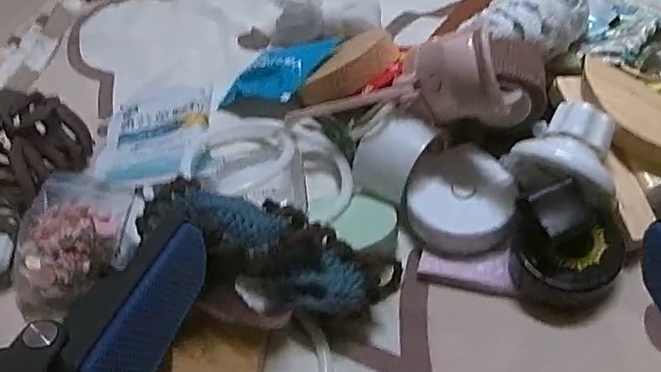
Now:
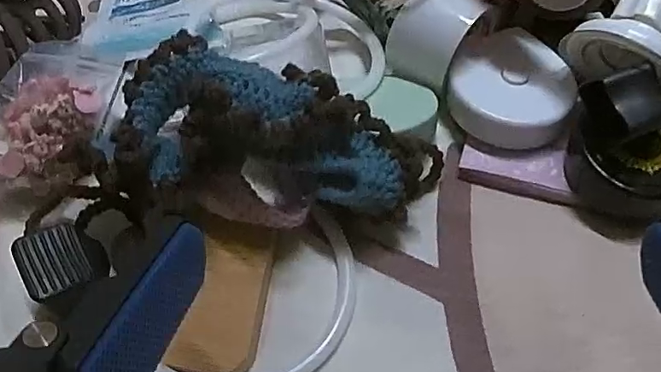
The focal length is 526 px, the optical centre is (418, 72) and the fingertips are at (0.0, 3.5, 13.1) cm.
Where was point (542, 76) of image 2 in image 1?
[488, 188]
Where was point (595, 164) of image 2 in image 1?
[530, 267]
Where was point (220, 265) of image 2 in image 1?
[222, 356]
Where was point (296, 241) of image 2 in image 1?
[284, 338]
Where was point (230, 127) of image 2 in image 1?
[222, 256]
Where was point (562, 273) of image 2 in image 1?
[506, 357]
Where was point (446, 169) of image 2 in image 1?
[406, 274]
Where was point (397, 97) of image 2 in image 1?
[362, 216]
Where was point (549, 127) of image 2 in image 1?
[492, 234]
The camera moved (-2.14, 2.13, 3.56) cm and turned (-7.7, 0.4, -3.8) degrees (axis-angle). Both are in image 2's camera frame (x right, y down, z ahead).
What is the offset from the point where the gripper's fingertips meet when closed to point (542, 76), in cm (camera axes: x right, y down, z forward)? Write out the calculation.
In image 1: (488, 188)
Lens distortion: small
With the camera's turn undone = (488, 188) rotated by (7.7, -0.4, 3.8) degrees = (478, 120)
Disparity in x = 478 - 542 = -64 px
Pixels from centre = 478 - 418 = 60 px
Depth = (focal length * move right - pixels from centre * move ahead) / disparity = (526 * (-2.14) - 60 * 3.56) / (-64) = (-1125.64 - 213.6) / (-64) = -1339.24 / (-64) = 20.9 cm
Right of the camera = (x - centre x) * depth / focal length = (542 - 418) * 20.9 / 526 = 4.9 cm
Down from the camera = (y - centre y) * depth / focal length = (76 - 72) * 20.9 / 526 = 0.2 cm
Offset = (right, down, depth) - fingertips = (4.9, 0.2, 20.9) - (0.0, 3.5, 13.1) = (4.9, -3.3, 7.8) cm
Between the fingers? no
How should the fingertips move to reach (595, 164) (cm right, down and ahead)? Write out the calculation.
In image 1: (530, 267)
Lens distortion: large, but it has little effect on this depth
With the camera's turn undone = (530, 267) rotated by (7.7, -0.4, 3.8) degrees = (511, 196)
Disparity in x = 511 - 595 = -84 px
Pixels from centre = 511 - 418 = 93 px
Depth = (focal length * move right - pixels from centre * move ahead) / disparity = (526 * (-2.14) - 93 * 3.56) / (-84) = (-1125.64 - 331.08) / (-84) = -1456.72 / (-84) = 17.3 cm
Right of the camera ≈ 6.2 cm
Down from the camera ≈ 3.2 cm
Offset = (right, down, depth) - fingertips = (6.2, 3.2, 17.3) - (0.0, 3.5, 13.1) = (6.2, -0.3, 4.2) cm
Between the fingers? no
